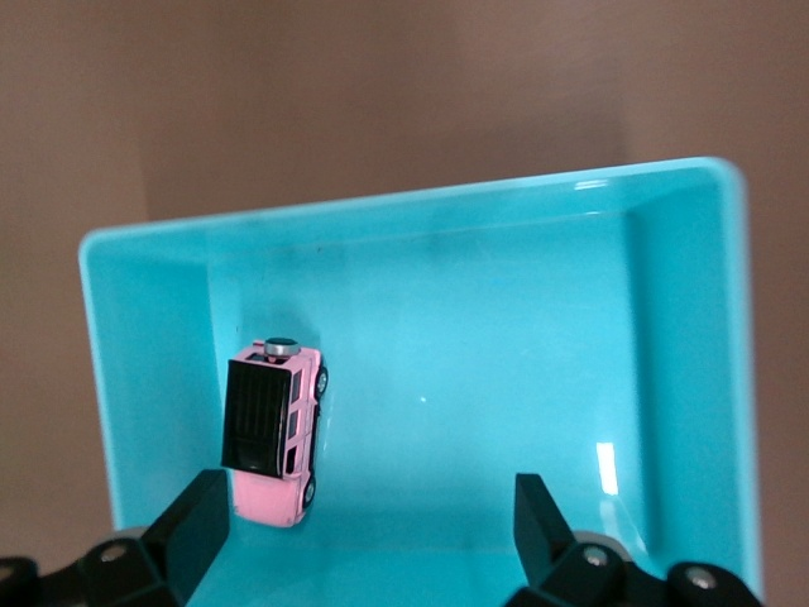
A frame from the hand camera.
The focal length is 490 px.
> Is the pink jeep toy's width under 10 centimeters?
yes
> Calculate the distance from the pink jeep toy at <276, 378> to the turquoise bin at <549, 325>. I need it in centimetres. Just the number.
16.3
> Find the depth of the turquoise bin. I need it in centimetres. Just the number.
29.4
